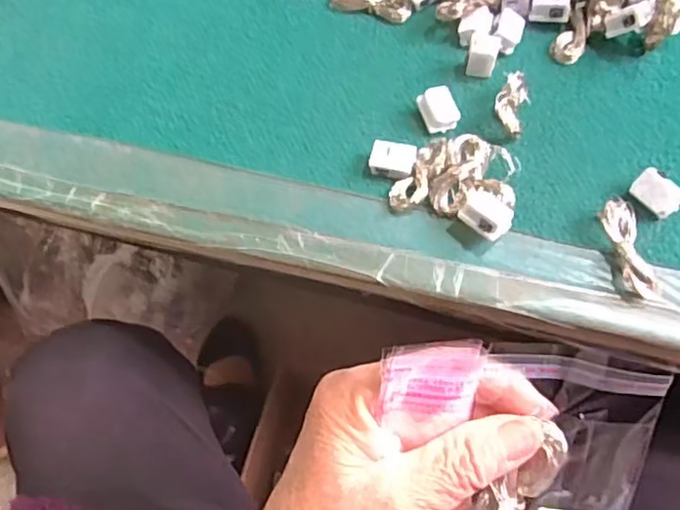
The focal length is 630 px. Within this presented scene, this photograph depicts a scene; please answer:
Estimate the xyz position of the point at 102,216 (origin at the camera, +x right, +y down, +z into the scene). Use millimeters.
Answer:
(-154, -25, 409)

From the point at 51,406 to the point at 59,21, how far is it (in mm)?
291

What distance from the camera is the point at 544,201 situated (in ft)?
1.307

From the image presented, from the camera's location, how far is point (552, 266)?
378 millimetres

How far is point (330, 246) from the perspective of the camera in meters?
0.388

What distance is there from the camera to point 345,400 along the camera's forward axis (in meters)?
0.228

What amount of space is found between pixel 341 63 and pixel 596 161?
0.613 feet

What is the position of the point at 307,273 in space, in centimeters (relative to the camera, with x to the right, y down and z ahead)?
(-2.0, 1.1, 38.9)

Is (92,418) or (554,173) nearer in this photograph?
(554,173)

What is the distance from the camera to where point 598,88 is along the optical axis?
437 mm

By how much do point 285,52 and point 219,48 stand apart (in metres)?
0.050

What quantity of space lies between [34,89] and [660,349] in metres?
0.450

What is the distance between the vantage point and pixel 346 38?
46.4 cm

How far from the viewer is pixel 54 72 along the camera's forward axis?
46.4cm

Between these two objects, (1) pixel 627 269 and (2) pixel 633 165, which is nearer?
(1) pixel 627 269

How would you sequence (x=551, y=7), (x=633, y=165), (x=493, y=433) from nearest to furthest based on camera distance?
(x=493, y=433) → (x=633, y=165) → (x=551, y=7)

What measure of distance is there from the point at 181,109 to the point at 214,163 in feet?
0.176

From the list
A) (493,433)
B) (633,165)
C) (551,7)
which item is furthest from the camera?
(551,7)

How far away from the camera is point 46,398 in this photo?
45.1cm

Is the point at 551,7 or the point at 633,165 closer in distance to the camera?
the point at 633,165

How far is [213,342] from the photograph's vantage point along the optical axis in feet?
2.987

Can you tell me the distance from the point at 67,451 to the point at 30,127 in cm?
23.0

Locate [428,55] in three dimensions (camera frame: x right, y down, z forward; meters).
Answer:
(0.063, -0.143, 0.454)
